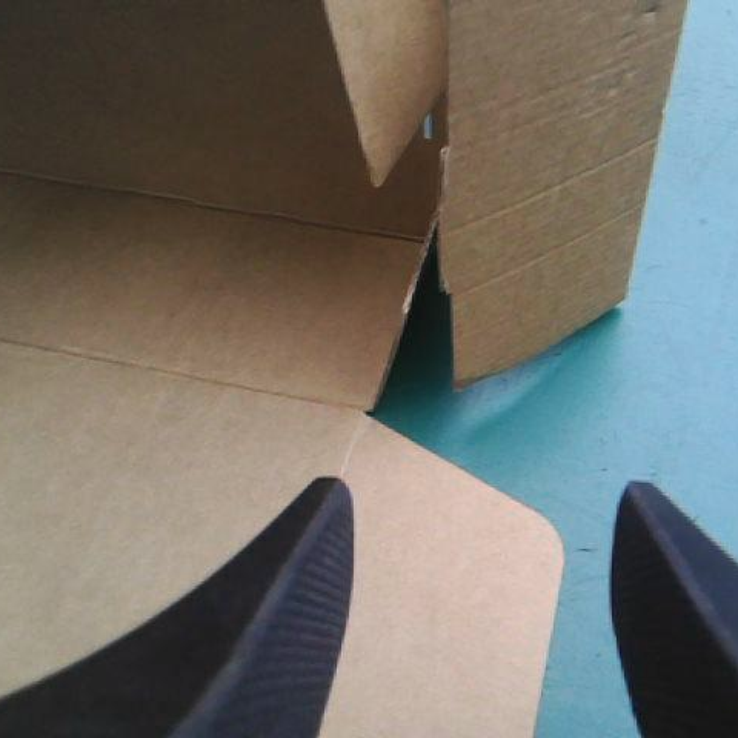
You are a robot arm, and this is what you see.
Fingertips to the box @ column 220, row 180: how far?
around 30.7 centimeters
